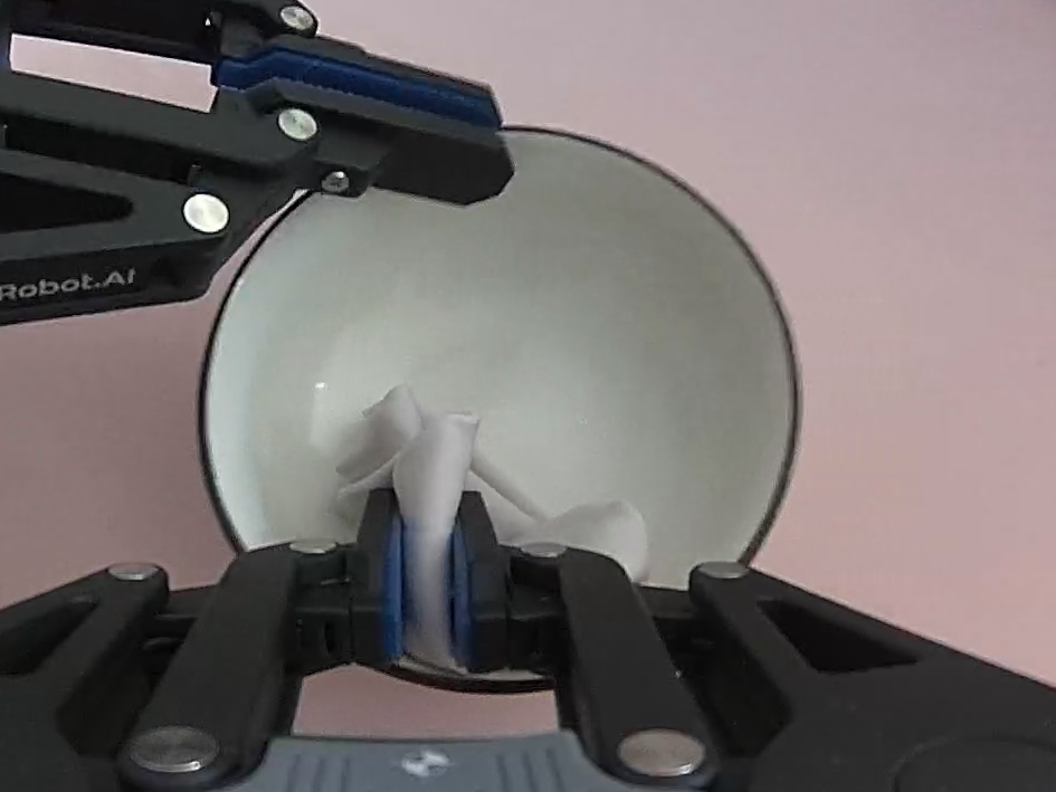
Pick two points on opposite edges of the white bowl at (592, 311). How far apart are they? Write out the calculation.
Real size ≈ 10.9 cm
Opposite edges: (216, 325), (796, 375)
Size in pixels = sqrt((796 - 216)^2 + (375 - 325)^2) = 582 px
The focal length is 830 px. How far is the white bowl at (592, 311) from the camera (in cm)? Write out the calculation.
Depth = focal length * real size / size in pixels = 830 * 10.9 / 582 = 15.5 cm
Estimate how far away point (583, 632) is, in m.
0.079
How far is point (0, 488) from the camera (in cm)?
19.8
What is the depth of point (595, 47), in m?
0.243
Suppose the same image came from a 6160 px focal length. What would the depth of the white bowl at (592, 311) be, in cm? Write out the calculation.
Depth = focal length * real size / size in pixels = 6160 * 10.9 / 582 = 115.4 cm
